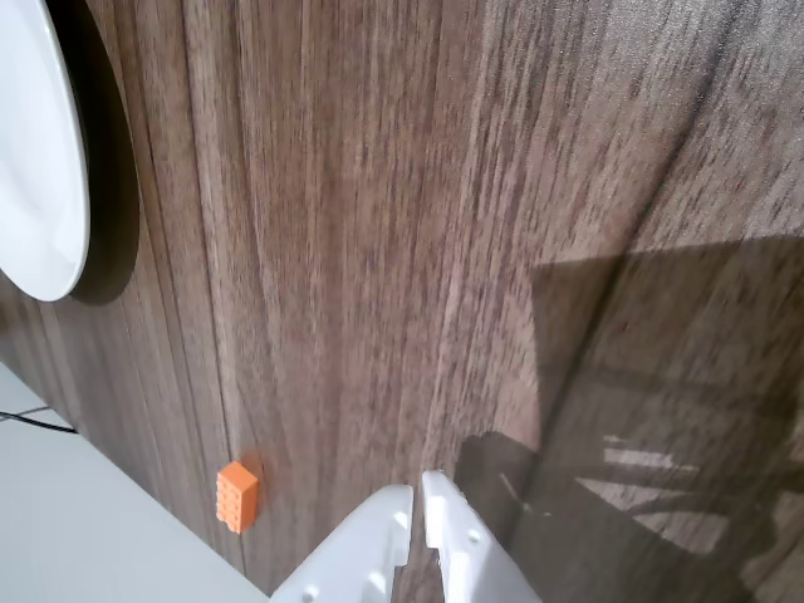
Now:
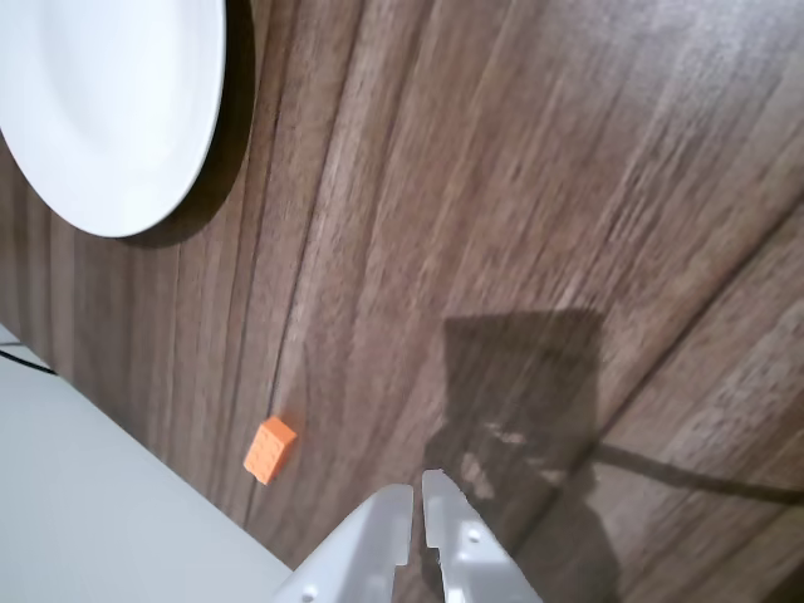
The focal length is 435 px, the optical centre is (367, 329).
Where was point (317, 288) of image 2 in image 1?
[231, 322]
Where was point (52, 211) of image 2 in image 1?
hidden
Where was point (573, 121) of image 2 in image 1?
[400, 79]
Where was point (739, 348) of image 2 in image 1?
[672, 334]
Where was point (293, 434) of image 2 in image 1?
[254, 478]
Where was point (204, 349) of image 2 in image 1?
[165, 398]
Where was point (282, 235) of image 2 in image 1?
[189, 272]
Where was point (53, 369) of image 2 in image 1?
[74, 429]
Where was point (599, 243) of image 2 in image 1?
[469, 223]
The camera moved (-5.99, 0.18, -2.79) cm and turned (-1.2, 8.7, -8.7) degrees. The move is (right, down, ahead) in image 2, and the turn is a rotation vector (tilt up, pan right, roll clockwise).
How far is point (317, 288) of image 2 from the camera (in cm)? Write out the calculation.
Same point in image 1: (231, 322)
Lens distortion: small
With the camera's turn undone = (231, 322) rotated by (1.2, -8.7, 8.7) degrees = (158, 285)
Shift in x = 158 - 317 = -159 px
Pixels from centre = 158 - 367 = -209 px
Depth = (focal length * move right - pixels from centre * move ahead) / shift = (435 * (-5.99) - (-209) * (-2.79)) / (-159) = (-2605.65 - 583.11) / (-159) = -3188.76 / (-159) = 20.1 cm
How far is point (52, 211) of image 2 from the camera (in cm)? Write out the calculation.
Same point in image 1: hidden, so can't triangulate
Depth ≈ 30.6 cm
